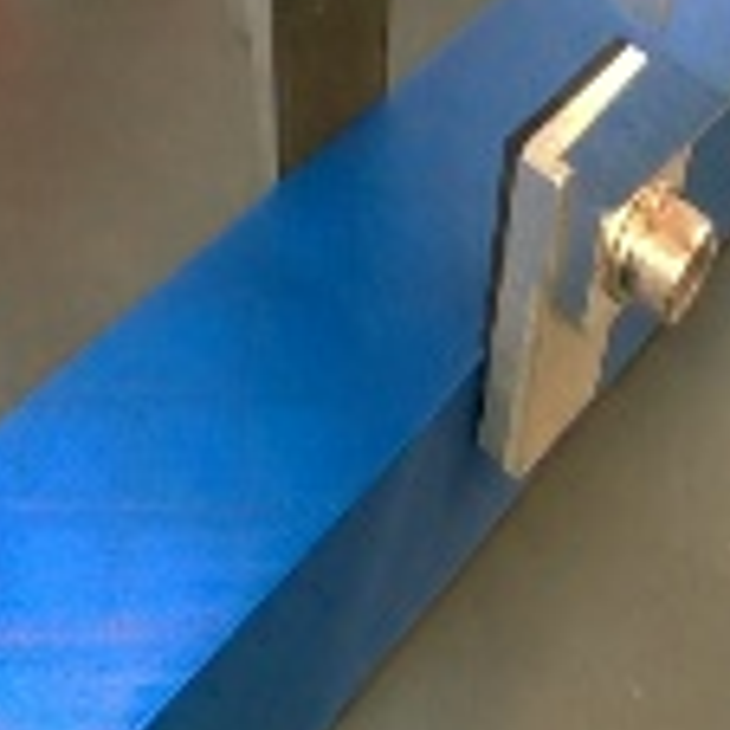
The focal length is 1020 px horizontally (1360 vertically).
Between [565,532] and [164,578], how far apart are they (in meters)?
0.07

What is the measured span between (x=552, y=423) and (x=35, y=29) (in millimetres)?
148

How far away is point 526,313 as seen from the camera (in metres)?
0.14

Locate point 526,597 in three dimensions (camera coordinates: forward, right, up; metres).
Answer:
(0.159, 0.026, -0.028)

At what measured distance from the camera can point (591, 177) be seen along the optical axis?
0.13 meters

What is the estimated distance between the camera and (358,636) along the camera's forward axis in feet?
0.51

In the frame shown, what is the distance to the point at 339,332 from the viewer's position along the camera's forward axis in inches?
5.91

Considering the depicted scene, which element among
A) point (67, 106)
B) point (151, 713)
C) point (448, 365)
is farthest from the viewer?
point (67, 106)

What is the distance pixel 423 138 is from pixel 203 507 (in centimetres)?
6.7

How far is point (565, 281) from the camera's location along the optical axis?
0.13 metres

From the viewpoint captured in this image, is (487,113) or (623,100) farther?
(487,113)

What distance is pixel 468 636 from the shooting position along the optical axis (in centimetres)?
15.6

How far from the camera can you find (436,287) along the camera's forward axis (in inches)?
6.12

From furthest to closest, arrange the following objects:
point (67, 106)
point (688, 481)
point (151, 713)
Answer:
1. point (67, 106)
2. point (688, 481)
3. point (151, 713)

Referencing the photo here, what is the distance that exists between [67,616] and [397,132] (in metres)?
0.09

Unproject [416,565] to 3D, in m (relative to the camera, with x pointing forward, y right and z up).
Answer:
(0.161, 0.008, -0.024)

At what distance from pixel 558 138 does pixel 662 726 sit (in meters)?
0.07

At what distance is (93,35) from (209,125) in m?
0.04

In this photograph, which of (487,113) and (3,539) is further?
(487,113)

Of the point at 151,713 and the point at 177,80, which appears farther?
the point at 177,80

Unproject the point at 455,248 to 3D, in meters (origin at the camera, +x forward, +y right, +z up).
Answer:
(0.160, 0.014, 0.013)

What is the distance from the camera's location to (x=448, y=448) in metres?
0.15

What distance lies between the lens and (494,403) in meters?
0.15
